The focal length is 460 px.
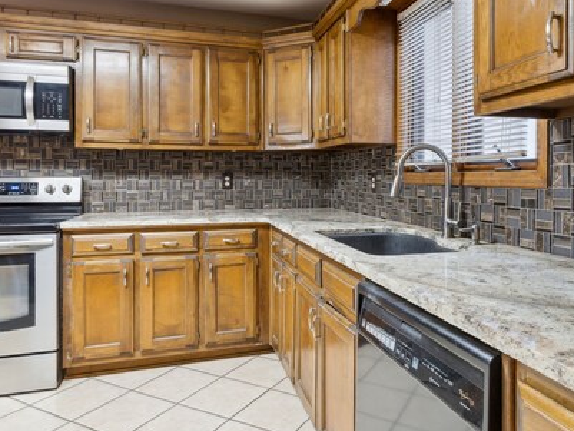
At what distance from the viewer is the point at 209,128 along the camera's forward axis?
336cm

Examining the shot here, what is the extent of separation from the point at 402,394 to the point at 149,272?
6.89 ft

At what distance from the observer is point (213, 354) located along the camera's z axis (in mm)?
3123

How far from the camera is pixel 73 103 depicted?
3.17m

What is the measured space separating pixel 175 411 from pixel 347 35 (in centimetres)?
225

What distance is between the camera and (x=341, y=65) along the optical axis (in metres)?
2.74

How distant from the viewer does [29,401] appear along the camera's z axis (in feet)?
8.73

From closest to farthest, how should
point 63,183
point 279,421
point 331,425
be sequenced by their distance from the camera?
point 331,425
point 279,421
point 63,183

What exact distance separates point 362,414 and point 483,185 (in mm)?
1004

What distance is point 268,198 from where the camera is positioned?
3.76 m

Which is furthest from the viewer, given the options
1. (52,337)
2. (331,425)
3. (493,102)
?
(52,337)

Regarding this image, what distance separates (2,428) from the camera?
7.78 feet

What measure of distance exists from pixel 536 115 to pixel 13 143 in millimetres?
3261

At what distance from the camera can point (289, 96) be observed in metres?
3.33

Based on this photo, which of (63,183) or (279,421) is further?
(63,183)

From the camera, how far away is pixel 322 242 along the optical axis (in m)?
1.87

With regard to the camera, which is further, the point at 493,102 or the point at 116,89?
the point at 116,89

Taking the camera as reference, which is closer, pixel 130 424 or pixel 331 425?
pixel 331 425

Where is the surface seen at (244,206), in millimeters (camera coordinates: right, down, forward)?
(-327, -71, 3718)

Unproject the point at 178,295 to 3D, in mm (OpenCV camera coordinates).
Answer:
(-672, 502, 3026)

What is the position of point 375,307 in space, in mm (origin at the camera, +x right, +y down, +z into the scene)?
(262, 267, 1337)

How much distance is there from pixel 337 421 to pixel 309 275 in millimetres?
614

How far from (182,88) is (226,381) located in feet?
6.47
